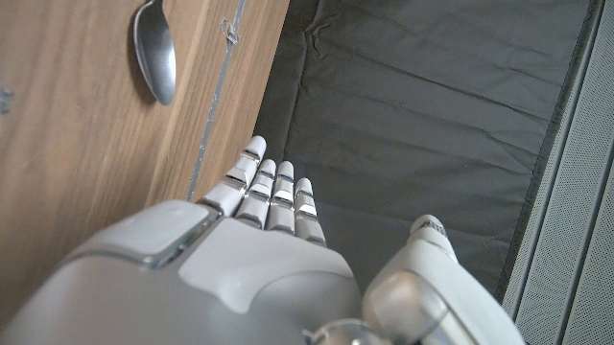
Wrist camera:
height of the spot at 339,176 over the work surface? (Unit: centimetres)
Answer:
24.5
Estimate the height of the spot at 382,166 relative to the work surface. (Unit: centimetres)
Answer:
35.5
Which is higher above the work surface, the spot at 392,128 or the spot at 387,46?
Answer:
spot at 392,128
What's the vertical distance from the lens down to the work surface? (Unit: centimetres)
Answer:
12.9
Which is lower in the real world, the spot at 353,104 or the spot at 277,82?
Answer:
spot at 277,82
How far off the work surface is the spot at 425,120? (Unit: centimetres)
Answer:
43.8
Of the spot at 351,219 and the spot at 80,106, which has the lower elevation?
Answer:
spot at 80,106
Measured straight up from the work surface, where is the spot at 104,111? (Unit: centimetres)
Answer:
0.0
